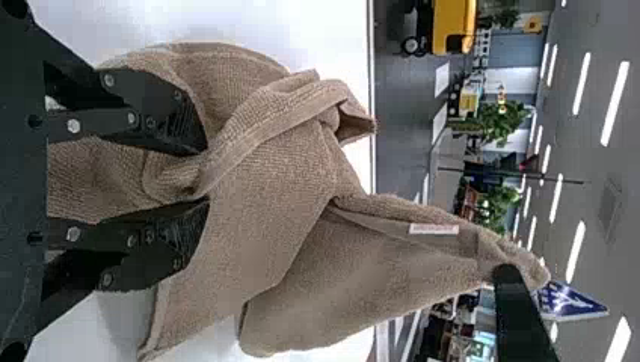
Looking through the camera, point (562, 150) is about 779.8 cm away.
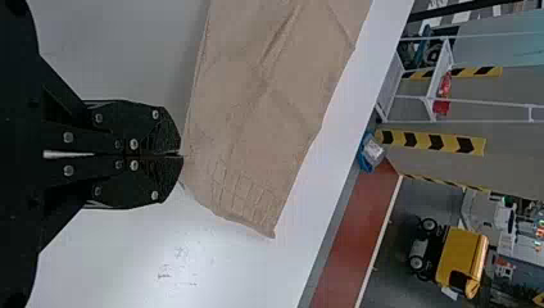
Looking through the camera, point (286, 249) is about 50.3 cm away.
